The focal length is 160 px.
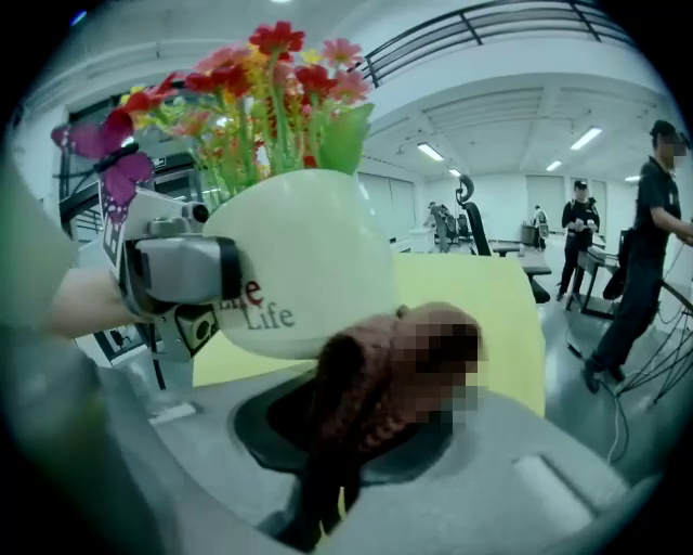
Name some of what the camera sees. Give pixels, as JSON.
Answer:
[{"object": "cloth", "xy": [374, 374]}]

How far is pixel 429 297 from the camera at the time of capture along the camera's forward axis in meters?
0.411
